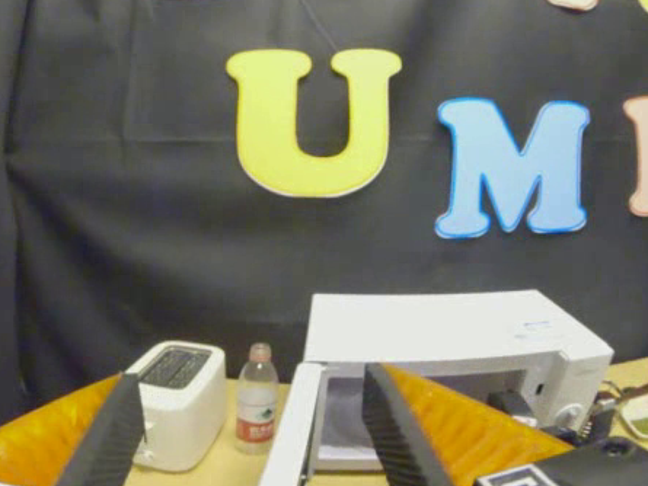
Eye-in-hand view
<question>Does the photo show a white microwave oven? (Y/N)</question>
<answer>Y.</answer>
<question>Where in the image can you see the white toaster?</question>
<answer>x=179, y=405</answer>
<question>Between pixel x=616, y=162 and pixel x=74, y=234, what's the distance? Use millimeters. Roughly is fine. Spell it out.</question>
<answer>One thousand two hundred fifteen millimetres.</answer>
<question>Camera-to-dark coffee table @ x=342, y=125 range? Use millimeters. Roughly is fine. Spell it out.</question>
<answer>Not in frame.</answer>
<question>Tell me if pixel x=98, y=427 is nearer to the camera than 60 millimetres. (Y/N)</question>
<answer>N.</answer>
